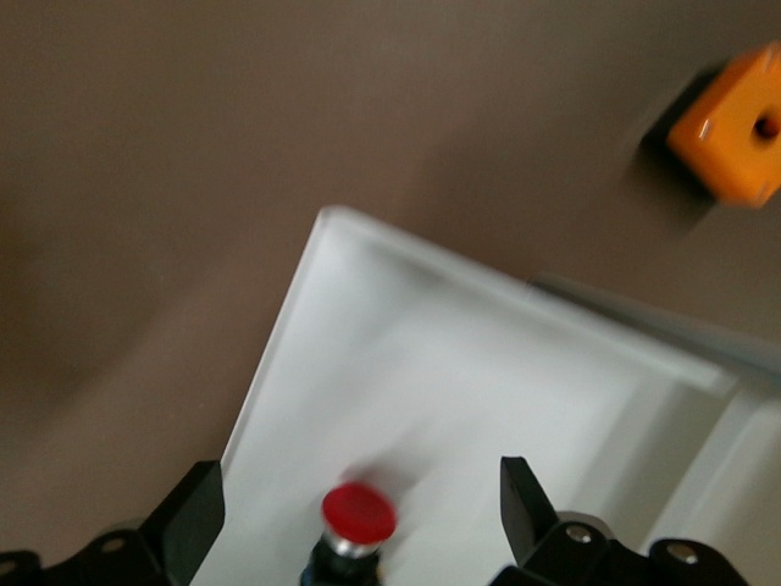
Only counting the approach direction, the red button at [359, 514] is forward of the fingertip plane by 3.1 in.
